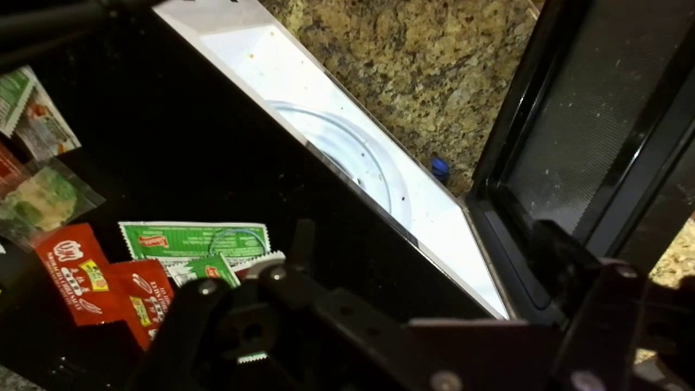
How long would the dark red packet seen at <71, 254> be if I held it up to a ruler, in millimeters?
=> The actual length of the dark red packet seen at <71, 254> is close to 75 mm.
